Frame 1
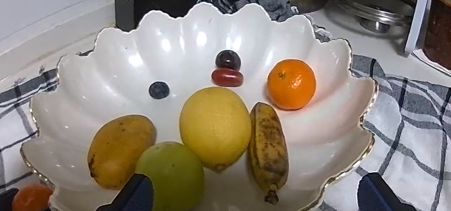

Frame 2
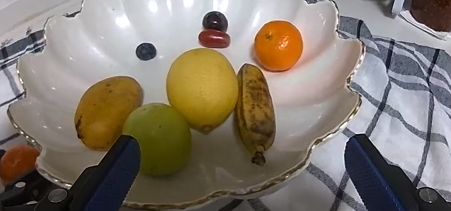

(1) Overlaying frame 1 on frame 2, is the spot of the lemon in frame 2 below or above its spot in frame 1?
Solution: Above
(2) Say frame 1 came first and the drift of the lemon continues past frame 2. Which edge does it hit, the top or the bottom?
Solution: The top
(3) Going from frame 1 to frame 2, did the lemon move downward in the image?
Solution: No
